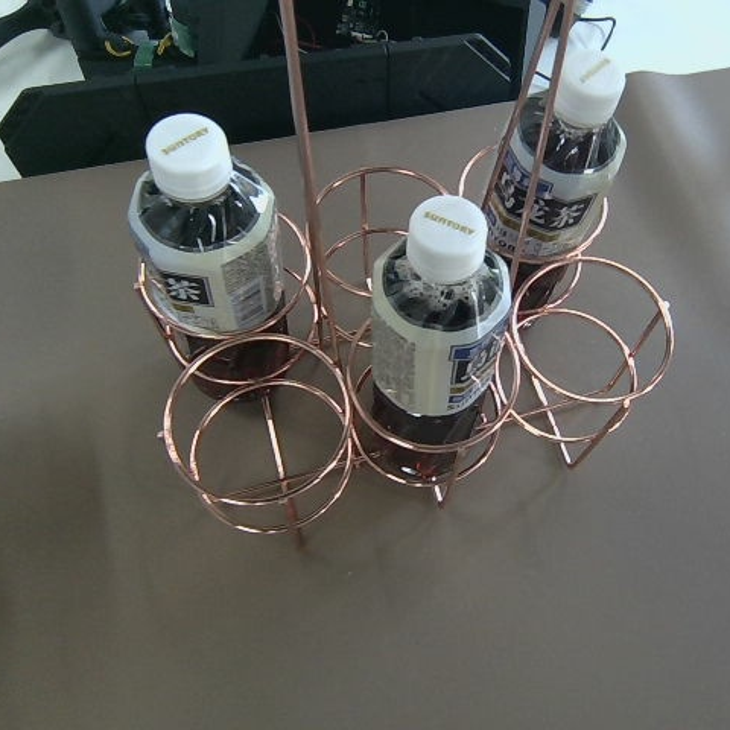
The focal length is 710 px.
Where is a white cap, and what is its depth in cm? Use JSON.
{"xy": [187, 148], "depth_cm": 27.3}
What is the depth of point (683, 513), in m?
0.454
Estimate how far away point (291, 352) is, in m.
0.454
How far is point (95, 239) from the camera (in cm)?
49.8
